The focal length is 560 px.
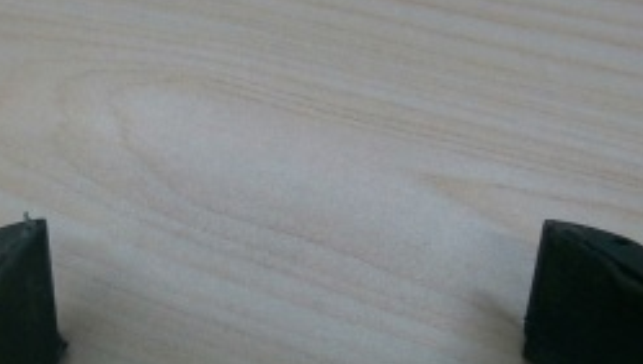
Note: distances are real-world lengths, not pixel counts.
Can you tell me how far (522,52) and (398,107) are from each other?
1.42 inches

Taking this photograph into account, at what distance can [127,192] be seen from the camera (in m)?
0.111

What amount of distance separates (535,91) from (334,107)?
47 millimetres

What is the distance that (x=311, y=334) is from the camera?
10.1 cm

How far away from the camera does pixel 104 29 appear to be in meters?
0.133

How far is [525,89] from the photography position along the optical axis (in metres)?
0.138

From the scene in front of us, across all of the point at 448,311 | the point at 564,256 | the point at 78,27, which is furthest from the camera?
the point at 78,27

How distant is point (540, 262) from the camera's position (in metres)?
0.091

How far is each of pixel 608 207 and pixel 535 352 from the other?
39mm

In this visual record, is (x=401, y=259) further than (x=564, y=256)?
Yes

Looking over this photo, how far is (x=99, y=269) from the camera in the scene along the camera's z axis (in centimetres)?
10.1

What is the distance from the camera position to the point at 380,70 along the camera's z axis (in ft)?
0.446

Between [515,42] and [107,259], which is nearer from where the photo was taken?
[107,259]

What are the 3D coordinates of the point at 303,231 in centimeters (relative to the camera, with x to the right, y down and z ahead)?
(-0.4, 1.0, 11.1)

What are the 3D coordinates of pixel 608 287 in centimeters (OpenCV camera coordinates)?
(3.7, 1.4, 7.9)

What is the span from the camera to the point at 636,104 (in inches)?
5.48

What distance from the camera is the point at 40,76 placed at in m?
0.123

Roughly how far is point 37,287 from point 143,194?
0.124 ft

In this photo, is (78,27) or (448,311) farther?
(78,27)

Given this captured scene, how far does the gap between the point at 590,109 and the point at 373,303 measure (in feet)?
0.232

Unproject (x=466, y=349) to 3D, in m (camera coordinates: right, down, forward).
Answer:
(0.025, 0.030, 0.103)

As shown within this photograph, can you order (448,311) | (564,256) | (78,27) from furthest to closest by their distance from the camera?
(78,27), (448,311), (564,256)

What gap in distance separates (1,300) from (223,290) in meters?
0.044
